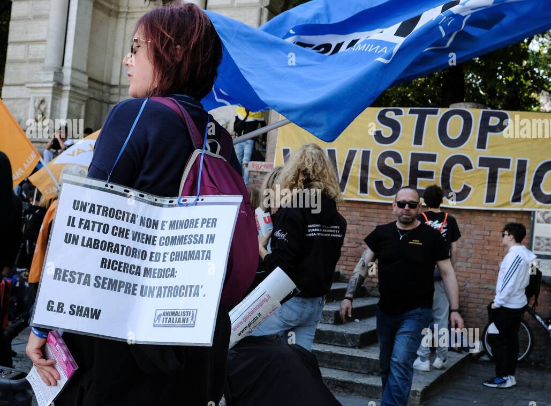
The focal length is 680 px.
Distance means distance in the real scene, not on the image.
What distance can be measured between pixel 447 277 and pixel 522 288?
2764mm

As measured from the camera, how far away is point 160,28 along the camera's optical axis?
93.5 inches

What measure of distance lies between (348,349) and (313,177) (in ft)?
12.6

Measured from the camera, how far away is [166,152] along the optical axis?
2183 millimetres

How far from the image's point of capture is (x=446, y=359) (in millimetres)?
9388

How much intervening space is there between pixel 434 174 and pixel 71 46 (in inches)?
406

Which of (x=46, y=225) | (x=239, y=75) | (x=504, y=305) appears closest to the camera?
(x=239, y=75)

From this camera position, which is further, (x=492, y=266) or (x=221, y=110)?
(x=221, y=110)

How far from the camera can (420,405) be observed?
775 cm

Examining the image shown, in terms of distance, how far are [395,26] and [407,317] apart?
9.65ft

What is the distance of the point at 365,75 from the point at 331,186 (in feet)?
7.02

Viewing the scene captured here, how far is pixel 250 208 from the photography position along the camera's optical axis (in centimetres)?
231

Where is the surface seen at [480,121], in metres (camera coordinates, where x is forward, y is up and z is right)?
(11.55, 1.39, 3.49)

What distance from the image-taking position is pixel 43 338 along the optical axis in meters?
2.27

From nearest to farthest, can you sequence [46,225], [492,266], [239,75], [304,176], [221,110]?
[239,75]
[304,176]
[46,225]
[492,266]
[221,110]

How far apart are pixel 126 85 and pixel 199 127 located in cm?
1667

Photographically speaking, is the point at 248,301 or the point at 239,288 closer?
the point at 239,288

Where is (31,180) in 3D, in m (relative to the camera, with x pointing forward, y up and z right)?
(8.68, 0.28, -3.08)

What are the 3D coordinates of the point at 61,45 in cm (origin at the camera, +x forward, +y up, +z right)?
(1746, 396, -541)

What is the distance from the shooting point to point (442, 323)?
9653mm

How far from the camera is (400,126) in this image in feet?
39.6

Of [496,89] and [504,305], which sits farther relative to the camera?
[496,89]

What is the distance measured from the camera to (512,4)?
4.45 m
